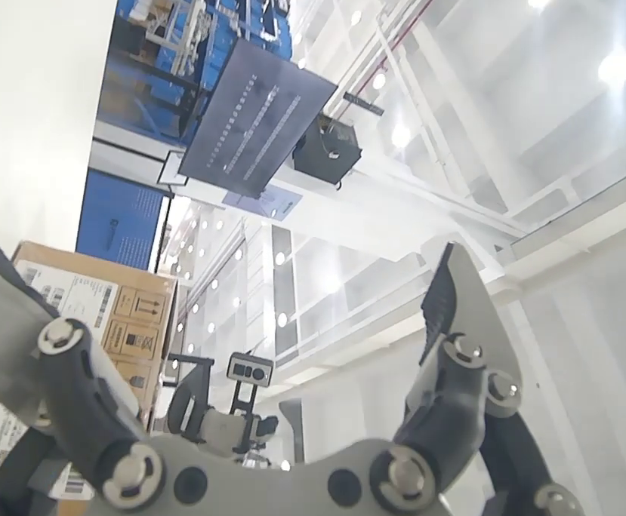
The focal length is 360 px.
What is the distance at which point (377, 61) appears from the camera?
553.4 cm

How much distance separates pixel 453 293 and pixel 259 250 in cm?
582.8

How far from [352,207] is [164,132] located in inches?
91.99

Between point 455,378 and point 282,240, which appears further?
point 282,240

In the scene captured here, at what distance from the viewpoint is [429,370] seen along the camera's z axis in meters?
0.087

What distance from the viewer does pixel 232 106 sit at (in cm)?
258.7

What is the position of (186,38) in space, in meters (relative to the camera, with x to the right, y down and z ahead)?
(-1.011, -1.772, 2.669)

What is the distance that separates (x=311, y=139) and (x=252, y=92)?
1.311 m

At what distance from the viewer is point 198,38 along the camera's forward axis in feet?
9.634

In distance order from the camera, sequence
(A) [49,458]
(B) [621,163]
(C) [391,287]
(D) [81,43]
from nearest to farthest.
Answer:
(A) [49,458]
(D) [81,43]
(B) [621,163]
(C) [391,287]

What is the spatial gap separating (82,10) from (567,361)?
18.808 ft

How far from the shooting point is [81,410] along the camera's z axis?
6.6 cm

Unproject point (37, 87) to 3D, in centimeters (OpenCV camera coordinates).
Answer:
(-20.3, -12.6, 23.2)

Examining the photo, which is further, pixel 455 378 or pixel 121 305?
pixel 121 305

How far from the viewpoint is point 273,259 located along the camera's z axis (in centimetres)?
593.6

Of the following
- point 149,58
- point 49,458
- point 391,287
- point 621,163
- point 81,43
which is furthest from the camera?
point 391,287

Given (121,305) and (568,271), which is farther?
(568,271)

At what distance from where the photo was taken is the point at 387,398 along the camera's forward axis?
4.847 m

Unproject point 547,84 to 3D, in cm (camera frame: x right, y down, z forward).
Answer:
(283.1, -208.7, 442.0)

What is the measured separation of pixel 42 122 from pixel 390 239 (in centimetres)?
496.5

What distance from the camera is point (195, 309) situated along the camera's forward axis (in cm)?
603.6

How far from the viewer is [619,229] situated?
4.442 metres

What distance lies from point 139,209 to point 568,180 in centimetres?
491.4
